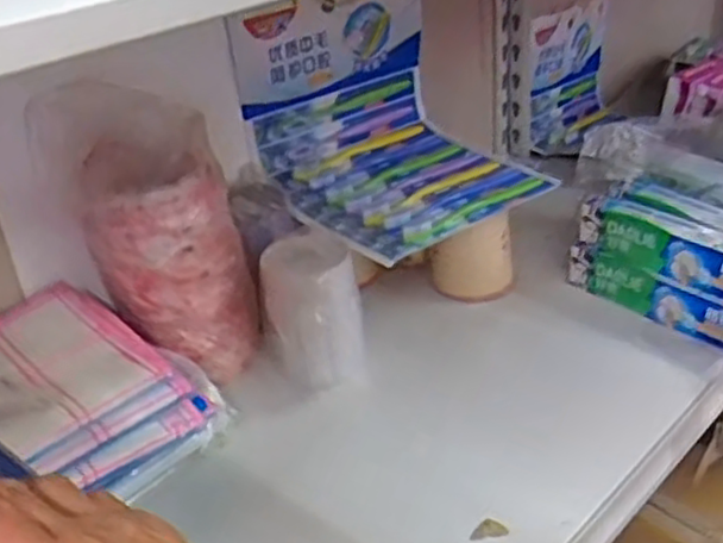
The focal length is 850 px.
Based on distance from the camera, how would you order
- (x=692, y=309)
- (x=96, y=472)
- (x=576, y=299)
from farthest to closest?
(x=576, y=299) → (x=692, y=309) → (x=96, y=472)

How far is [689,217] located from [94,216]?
533 millimetres

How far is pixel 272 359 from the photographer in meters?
0.767

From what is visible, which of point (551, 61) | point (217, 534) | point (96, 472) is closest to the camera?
point (96, 472)

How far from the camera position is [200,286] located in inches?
28.31

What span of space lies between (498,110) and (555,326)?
0.410 meters

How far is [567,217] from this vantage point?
3.232 feet

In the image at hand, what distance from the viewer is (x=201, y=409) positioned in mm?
671

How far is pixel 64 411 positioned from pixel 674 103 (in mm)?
709

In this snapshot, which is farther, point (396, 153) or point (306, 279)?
point (396, 153)

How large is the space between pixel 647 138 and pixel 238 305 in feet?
1.424

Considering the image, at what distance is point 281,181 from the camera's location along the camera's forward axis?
85.2 cm

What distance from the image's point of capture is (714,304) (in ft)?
2.437

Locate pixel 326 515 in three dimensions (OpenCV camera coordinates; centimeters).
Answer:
(-2.6, 17.8, 62.8)

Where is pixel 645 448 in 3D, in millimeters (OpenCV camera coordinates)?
(222, 138, 659)

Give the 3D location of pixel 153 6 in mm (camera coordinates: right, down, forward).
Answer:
(-58, -74, 242)

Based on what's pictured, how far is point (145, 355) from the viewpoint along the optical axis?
679 millimetres

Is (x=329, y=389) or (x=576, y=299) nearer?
(x=329, y=389)

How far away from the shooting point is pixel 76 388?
25.57 inches

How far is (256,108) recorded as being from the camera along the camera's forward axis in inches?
33.67

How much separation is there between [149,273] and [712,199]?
52.7 centimetres

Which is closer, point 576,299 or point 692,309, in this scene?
point 692,309

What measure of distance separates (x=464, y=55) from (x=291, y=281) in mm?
456
